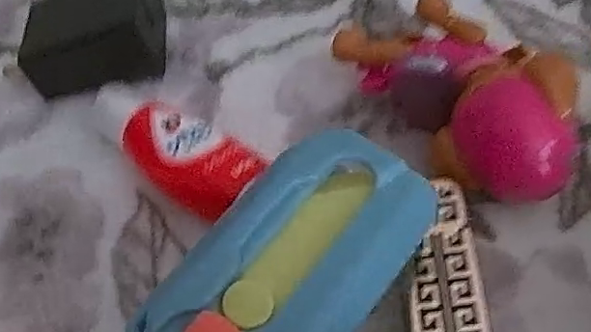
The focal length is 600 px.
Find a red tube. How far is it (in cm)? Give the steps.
Pixel: (188, 156)
Edge pixels: (151, 181), (190, 118)
Span in the image = sqrt((190 - 151)^2 + (181 - 118)^2) = 74 px
Physical span ≈ 2.3 cm
Depth = focal length * physical span / span in the image = 600 * 2.3 / 74 = 18.6 cm
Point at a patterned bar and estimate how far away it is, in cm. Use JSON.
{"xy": [454, 316], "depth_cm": 14.3}
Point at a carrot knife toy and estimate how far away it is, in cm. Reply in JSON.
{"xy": [290, 316], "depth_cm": 11.2}
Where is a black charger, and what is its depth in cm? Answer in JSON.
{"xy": [97, 31], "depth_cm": 19.6}
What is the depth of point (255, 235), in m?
0.119
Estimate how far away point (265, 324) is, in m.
0.112
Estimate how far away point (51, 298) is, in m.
0.180
